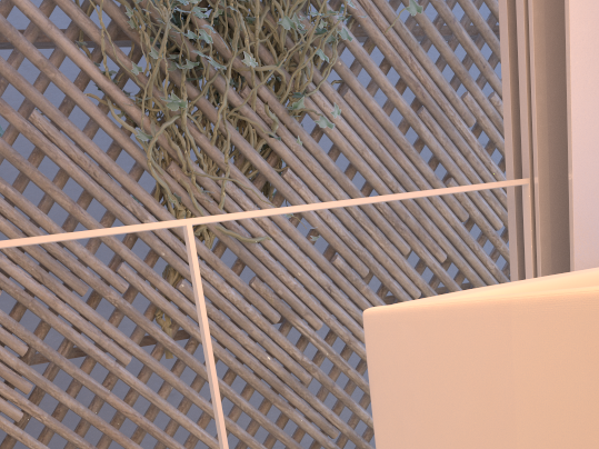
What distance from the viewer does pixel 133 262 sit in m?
2.83

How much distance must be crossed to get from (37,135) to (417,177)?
1.24m

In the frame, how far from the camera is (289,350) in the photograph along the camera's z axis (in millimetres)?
3052

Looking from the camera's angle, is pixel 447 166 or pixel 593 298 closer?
pixel 593 298

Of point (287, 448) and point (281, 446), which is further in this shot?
point (281, 446)

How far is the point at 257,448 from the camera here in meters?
2.95

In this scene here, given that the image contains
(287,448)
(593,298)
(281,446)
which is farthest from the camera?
(281,446)

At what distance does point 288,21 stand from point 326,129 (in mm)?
297

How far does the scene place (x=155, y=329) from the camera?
2826 millimetres

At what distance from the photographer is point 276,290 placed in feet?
10.0

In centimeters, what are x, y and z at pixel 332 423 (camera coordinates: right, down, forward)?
(11, 61, 312)

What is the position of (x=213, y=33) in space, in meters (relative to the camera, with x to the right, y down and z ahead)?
(-0.24, -0.47, 3.04)

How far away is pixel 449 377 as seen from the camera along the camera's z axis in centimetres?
92

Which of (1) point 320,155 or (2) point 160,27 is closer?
(2) point 160,27

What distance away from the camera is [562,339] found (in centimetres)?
77

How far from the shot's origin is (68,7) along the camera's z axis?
284cm

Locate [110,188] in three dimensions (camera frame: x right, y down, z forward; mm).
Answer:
(-518, -88, 2824)

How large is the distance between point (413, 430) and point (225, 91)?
207 centimetres

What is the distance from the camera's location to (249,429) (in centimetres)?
301

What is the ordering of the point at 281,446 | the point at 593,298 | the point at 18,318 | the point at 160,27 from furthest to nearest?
the point at 281,446
the point at 160,27
the point at 18,318
the point at 593,298

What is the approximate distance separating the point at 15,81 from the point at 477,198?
61.0 inches

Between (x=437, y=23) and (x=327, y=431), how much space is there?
4.35 ft

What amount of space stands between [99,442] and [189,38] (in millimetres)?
1080
